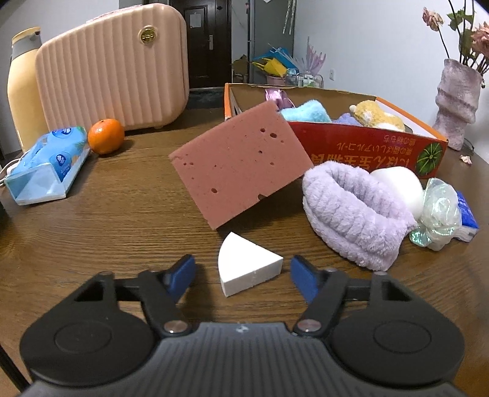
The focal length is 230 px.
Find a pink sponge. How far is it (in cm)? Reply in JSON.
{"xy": [245, 159], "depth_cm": 17.9}
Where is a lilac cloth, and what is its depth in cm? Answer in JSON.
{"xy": [355, 214], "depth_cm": 14.4}
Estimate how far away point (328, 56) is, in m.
1.53
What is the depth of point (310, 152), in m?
0.24
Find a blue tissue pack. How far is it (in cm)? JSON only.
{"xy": [49, 153], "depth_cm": 21.4}
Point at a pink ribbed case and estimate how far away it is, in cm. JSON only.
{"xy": [97, 71], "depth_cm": 28.4}
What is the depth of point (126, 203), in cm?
22.5
